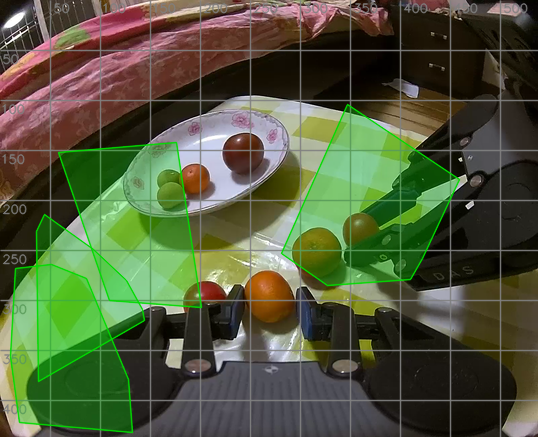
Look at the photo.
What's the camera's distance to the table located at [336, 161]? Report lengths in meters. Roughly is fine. 0.25 meters or so.
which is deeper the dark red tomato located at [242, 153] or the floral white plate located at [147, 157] The floral white plate.
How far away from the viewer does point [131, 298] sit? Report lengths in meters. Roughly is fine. Looks like 0.18 meters.
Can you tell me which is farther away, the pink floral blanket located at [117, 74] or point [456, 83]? Point [456, 83].
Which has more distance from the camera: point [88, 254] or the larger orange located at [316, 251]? It would be point [88, 254].
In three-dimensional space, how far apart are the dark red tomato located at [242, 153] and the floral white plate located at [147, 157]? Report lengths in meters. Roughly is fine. Approximately 0.13 meters.
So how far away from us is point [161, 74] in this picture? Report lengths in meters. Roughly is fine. Depth: 0.28 meters.
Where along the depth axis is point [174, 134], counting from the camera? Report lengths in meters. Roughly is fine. It's roughly 0.29 meters from the lens.
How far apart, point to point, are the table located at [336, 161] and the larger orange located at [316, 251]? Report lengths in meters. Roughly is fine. roughly 0.14 meters
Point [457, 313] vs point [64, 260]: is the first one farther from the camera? nope
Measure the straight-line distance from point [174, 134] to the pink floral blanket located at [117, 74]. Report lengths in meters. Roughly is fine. Estimated: 0.12 meters.
